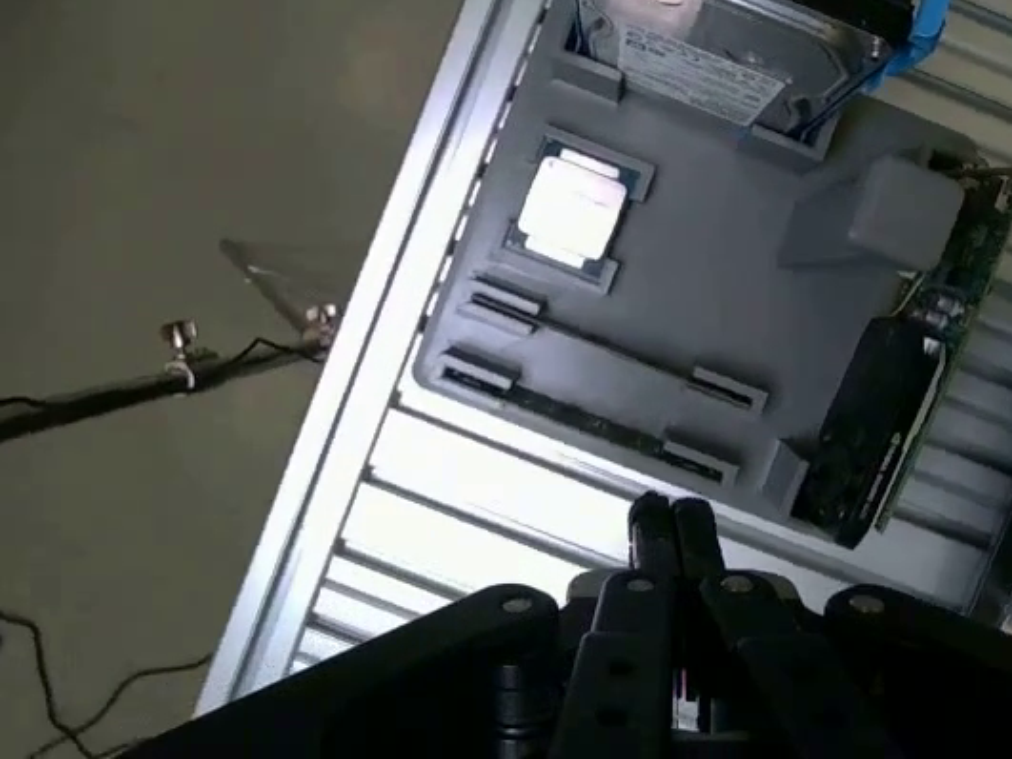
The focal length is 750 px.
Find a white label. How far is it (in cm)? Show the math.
Pixel: (662, 63)
Endpoints: (619, 48), (767, 105)
Apparent span = √((767 − 619)² + (105 − 48)²) = 159 px
Actual span ≈ 6.1 cm
Distance from the camera = focal length × actual span ÷ apparent span = 750 × 6.1 ÷ 159 = 28.8 cm
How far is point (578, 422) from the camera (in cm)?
33.9
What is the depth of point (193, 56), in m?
1.213
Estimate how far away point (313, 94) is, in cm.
121.1
